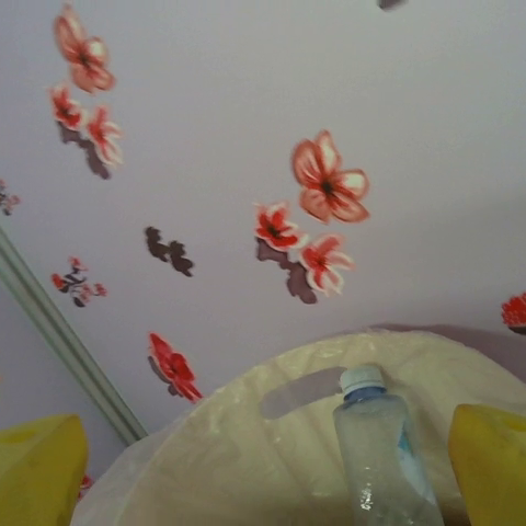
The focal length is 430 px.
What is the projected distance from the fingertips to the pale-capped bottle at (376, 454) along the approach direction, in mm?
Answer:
about 156 mm
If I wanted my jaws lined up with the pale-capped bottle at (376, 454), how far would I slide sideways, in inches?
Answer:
right 3.4 in
